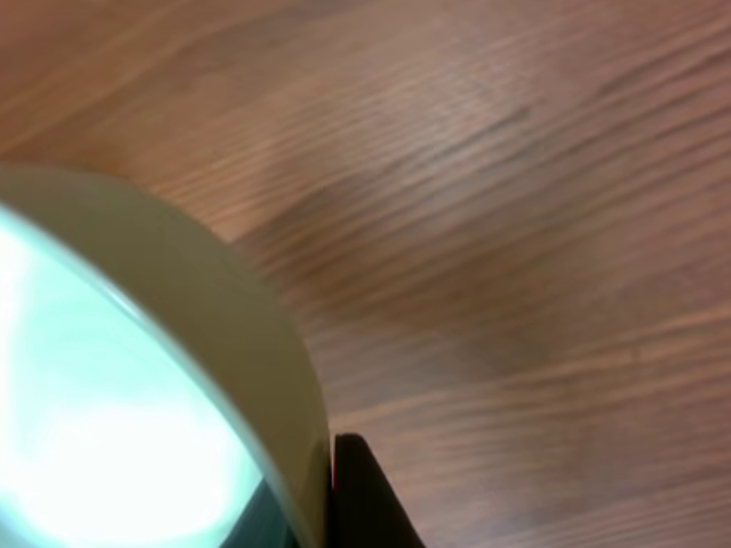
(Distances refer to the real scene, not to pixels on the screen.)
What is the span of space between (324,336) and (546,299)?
0.115 m

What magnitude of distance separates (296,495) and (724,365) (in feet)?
0.883

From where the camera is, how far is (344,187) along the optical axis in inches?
11.48

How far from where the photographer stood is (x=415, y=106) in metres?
0.281

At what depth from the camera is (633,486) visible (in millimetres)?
287

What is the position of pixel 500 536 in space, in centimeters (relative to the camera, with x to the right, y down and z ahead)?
(6.9, 13.7, 30.1)

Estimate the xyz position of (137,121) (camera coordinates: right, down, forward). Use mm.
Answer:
(-130, -86, 306)

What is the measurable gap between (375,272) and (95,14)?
8.50 inches

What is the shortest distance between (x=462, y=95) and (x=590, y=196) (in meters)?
0.077

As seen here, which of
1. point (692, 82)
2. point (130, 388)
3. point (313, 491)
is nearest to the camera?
point (313, 491)

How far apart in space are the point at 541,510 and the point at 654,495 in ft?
0.174

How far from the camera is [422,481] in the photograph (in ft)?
0.997

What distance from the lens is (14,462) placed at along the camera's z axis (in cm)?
11.8

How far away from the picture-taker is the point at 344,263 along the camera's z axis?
0.973ft

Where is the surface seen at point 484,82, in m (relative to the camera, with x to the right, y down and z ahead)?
(0.057, -0.093, 0.275)

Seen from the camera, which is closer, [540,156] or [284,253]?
[540,156]

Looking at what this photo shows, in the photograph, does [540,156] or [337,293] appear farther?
[337,293]

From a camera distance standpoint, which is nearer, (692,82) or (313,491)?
(313,491)

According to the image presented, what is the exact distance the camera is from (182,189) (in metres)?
0.306

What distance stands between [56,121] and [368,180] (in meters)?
0.191

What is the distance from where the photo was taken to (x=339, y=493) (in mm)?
72

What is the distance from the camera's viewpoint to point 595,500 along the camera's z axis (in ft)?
0.953

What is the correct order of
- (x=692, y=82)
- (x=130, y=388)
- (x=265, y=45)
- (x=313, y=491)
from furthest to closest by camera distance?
(x=265, y=45) > (x=692, y=82) > (x=130, y=388) > (x=313, y=491)
